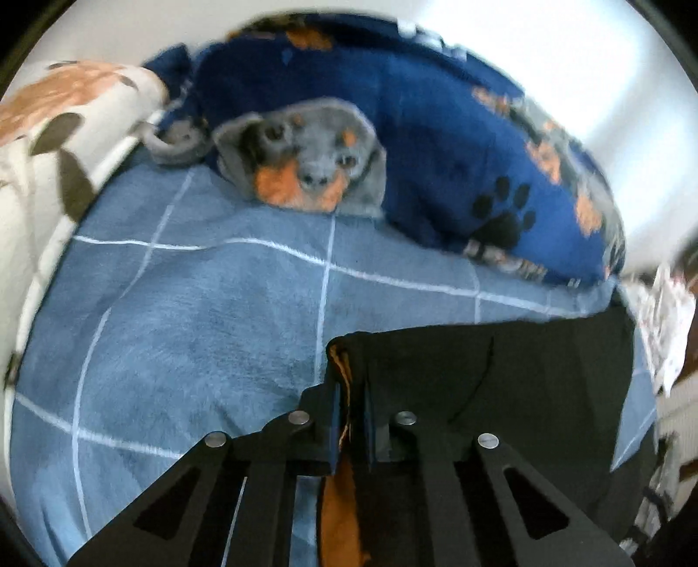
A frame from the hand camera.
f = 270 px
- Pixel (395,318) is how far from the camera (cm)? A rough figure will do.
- 17 cm
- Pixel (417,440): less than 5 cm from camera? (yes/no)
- no
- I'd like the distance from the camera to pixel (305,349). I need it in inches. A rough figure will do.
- 6 in
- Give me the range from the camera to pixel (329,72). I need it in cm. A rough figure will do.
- 16 cm
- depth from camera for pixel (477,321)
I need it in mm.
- 194 mm
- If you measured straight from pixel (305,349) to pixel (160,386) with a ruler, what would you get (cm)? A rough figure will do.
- 8 cm
